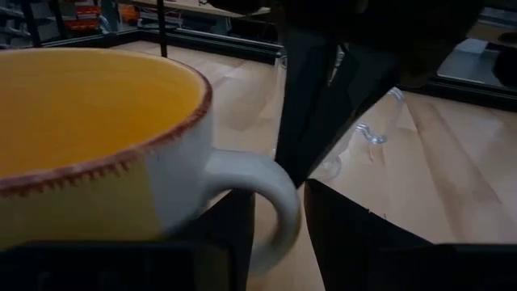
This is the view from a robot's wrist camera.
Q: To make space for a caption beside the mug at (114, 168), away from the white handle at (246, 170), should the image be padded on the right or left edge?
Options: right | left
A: left
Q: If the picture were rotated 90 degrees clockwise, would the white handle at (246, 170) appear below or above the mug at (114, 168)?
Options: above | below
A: below
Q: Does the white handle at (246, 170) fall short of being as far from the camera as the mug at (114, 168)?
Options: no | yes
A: no
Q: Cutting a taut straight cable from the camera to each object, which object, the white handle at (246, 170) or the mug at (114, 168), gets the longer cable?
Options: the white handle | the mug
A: the white handle
